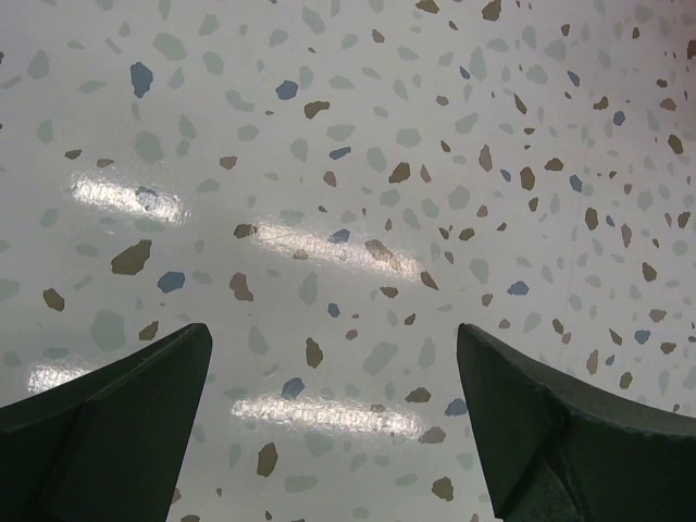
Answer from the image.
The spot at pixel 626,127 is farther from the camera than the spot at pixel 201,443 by 122 millimetres.
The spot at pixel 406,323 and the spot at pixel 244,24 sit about 227 millimetres from each other.
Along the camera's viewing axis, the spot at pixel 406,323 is 296 millimetres out.
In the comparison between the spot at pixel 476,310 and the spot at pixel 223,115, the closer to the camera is the spot at pixel 223,115.
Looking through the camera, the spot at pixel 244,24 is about 275 millimetres away.
